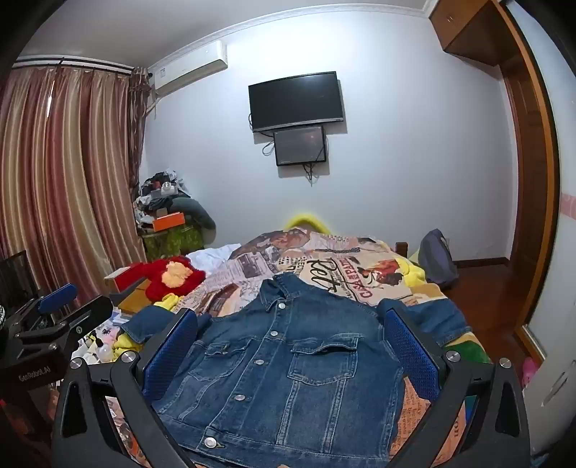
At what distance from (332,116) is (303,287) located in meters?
1.42

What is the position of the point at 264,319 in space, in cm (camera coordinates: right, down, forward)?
(-6.7, 19.9, 55.1)

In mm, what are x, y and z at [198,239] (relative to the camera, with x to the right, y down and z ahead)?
(-882, -36, 2005)

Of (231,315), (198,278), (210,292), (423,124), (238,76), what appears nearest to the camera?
(231,315)

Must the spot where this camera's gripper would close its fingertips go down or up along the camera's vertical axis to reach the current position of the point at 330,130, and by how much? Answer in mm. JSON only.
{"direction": "up", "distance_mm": 922}

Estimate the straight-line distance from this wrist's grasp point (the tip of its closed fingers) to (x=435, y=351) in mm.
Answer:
85

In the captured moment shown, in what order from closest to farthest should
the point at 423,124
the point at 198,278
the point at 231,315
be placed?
1. the point at 231,315
2. the point at 198,278
3. the point at 423,124

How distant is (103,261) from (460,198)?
3087 millimetres

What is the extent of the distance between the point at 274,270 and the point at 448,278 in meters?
1.34

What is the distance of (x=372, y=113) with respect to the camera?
4.703ft

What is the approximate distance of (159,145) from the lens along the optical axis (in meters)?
1.92

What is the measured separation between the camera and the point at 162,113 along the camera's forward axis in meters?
1.79

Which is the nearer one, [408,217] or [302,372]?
[302,372]

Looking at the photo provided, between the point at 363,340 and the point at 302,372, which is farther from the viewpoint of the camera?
the point at 363,340

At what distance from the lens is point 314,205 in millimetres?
1795

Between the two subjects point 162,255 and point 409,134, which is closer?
point 409,134

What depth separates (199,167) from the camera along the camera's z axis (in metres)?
1.91

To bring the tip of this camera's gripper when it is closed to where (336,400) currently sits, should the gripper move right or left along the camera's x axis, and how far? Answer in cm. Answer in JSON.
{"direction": "right", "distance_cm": 6.4}

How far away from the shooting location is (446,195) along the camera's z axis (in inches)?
58.61

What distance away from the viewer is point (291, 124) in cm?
155.3

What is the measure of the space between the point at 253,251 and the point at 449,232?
165.8 centimetres

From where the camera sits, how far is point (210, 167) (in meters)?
1.88

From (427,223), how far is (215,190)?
190.4cm

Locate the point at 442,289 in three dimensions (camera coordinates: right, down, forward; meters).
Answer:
(1.182, 0.358, 1.393)

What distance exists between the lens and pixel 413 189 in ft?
5.09

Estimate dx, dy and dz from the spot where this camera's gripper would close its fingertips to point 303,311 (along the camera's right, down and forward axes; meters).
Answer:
(0.032, 0.135, 0.411)

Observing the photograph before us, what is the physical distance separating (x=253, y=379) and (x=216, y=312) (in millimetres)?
376
